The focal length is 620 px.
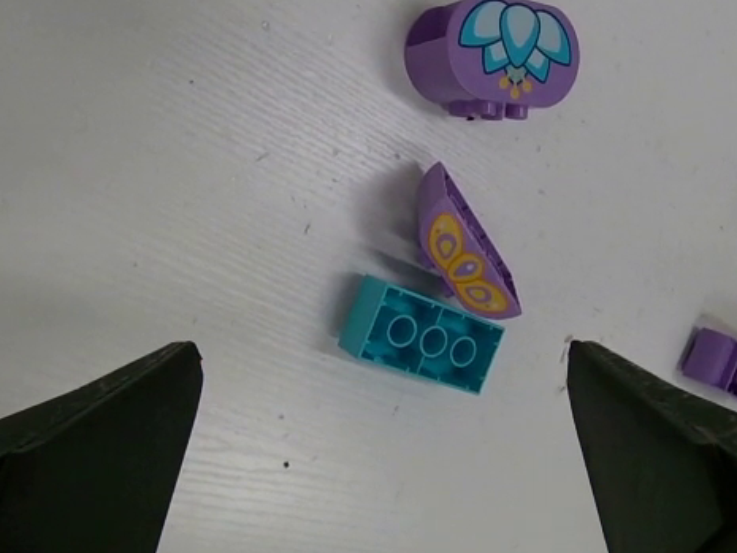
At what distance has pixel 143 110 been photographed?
8.17 inches

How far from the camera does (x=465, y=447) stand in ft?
0.967

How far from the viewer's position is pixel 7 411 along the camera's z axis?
20.6cm

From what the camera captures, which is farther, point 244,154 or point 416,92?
point 416,92

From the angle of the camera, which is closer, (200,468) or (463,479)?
(200,468)

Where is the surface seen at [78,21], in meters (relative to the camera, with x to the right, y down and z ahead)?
(-0.089, -0.078, 0.195)

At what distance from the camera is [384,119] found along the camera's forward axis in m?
0.245

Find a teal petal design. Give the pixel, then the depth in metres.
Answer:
[492,53], 0.225 metres

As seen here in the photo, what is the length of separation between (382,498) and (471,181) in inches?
5.79

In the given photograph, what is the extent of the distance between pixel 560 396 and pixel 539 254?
7.9 centimetres

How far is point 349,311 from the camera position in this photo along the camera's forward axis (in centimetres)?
25.4

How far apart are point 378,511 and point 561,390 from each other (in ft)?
0.372

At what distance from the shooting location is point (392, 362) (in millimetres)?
244

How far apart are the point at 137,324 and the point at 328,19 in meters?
0.129

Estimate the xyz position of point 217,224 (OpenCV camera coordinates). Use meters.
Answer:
(-0.053, -0.019, 0.225)

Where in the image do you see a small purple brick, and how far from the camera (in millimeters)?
[726,365], 346 millimeters

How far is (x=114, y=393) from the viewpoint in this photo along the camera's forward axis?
111mm

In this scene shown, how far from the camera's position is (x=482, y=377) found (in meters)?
0.263

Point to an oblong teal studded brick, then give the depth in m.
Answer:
(420, 335), 0.246 m

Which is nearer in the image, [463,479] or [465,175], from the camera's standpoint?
[465,175]
